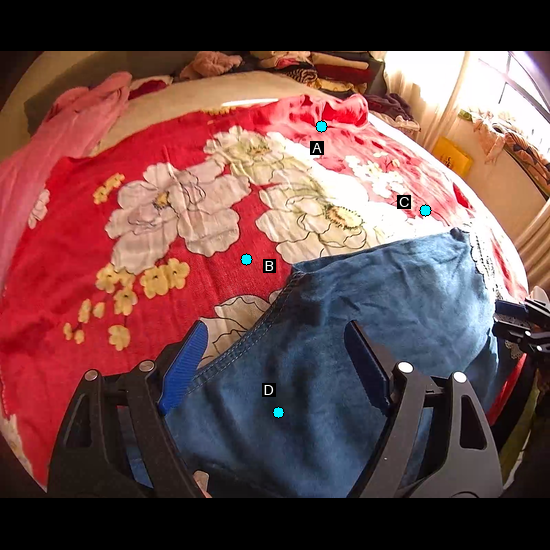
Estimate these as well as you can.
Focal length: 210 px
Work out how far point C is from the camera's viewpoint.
22.3 cm.

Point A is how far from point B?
35.1 cm.

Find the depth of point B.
16.6 cm.

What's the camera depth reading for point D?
10.4 cm.

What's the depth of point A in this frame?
34.5 cm.

